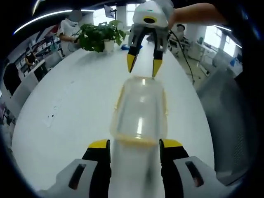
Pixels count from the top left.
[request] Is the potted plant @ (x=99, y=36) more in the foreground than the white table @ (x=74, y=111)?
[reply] no
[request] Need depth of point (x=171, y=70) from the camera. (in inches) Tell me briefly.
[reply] Point (x=171, y=70) has a depth from the camera of 17.0 inches.
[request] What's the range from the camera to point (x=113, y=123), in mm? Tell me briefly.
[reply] Along the camera's viewing axis, point (x=113, y=123) is 235 millimetres out.
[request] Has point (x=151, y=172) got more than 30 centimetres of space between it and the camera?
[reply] no
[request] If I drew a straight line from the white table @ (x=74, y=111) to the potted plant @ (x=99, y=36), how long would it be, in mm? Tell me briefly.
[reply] The distance of the white table @ (x=74, y=111) from the potted plant @ (x=99, y=36) is about 481 millimetres.
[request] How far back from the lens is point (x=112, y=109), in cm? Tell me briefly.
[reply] Point (x=112, y=109) has a depth from the camera of 26.8 centimetres.
